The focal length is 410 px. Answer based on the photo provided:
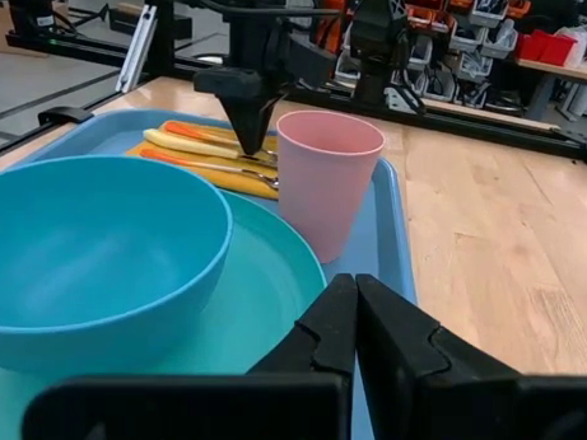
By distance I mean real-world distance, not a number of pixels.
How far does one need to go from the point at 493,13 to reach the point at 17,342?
87.63 inches

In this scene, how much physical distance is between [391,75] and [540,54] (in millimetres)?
1727

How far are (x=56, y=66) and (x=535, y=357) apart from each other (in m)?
3.579

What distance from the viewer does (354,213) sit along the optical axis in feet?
1.085

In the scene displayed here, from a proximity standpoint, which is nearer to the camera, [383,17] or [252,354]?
[252,354]

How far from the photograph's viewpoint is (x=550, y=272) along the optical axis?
0.375 m

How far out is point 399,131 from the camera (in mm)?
647

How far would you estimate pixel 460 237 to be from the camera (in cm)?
40.9

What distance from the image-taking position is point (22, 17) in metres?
0.692

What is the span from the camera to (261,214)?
331 mm

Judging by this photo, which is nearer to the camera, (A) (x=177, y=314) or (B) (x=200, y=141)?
(A) (x=177, y=314)

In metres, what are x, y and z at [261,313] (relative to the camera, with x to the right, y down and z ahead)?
(-0.021, 0.062, 0.276)

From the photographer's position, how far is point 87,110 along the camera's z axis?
0.546 metres

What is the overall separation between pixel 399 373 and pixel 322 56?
36.2 cm

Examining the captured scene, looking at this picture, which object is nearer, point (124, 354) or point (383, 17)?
point (124, 354)

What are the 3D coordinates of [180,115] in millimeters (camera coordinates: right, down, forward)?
(-139, -129, 511)

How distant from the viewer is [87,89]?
2.776 metres
